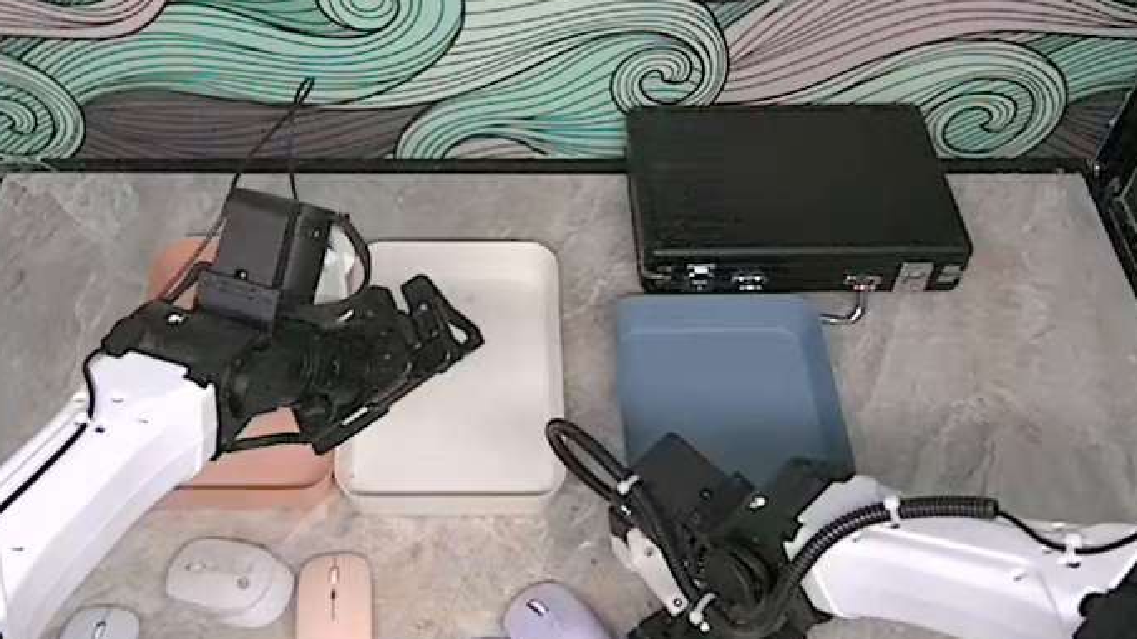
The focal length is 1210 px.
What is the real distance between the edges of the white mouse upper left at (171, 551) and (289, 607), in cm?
10.9
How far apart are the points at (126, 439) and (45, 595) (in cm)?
8.0
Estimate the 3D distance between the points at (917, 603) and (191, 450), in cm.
36.0
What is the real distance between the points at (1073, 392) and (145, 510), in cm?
83.9
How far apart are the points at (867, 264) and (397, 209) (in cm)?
45.2
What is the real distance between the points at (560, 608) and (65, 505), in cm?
48.0
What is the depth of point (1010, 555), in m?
0.54
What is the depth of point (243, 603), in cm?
90.9
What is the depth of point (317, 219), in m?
0.70
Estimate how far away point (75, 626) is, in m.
0.91
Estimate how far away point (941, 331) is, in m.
1.10
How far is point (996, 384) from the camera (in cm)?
106.5
